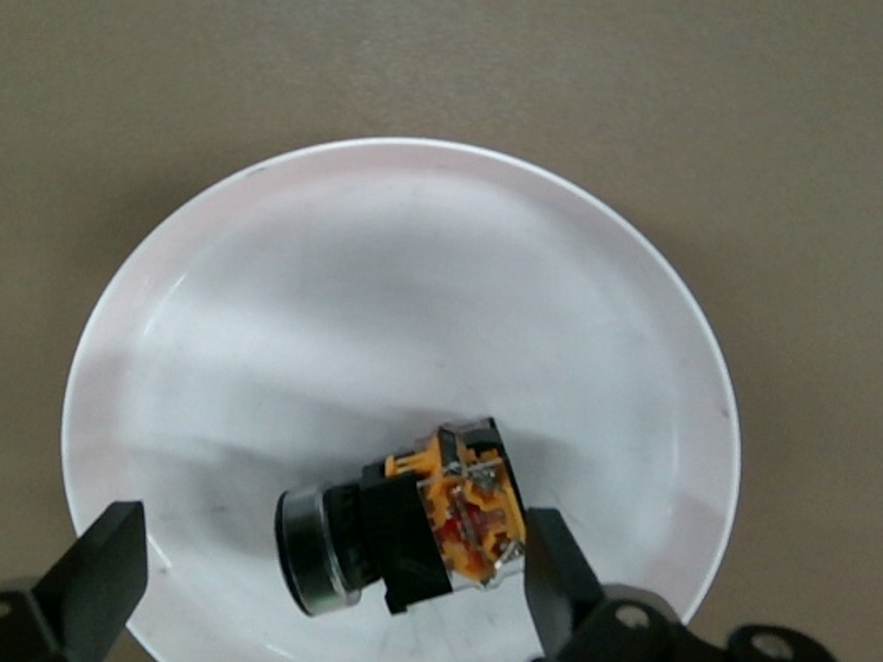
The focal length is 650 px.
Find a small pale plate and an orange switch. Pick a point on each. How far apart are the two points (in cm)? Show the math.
Small pale plate: at (397, 268), depth ≈ 18.1 cm
Orange switch: at (405, 539), depth ≈ 16.1 cm
Difference across the image ≈ 6.8 cm
Depth difference = 18.1 − 16.1 = 2.0 cm
Straight-line distance = √(difference across the image² + depth difference²) = √(6.8² + 2.0²) = 7.1 cm
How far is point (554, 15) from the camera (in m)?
0.168
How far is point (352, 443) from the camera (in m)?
0.194
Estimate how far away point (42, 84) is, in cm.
17.9
